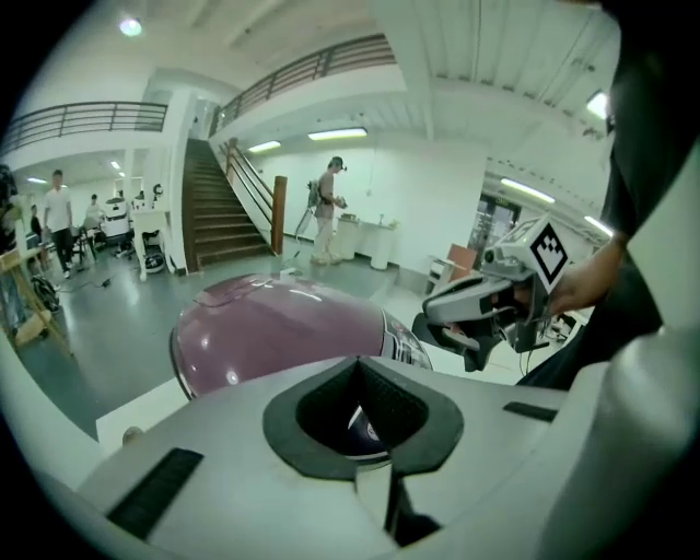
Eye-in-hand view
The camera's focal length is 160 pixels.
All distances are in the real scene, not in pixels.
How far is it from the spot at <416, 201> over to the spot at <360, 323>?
2.97 m
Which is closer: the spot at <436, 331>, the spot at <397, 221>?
the spot at <436, 331>
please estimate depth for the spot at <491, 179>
2.74 m
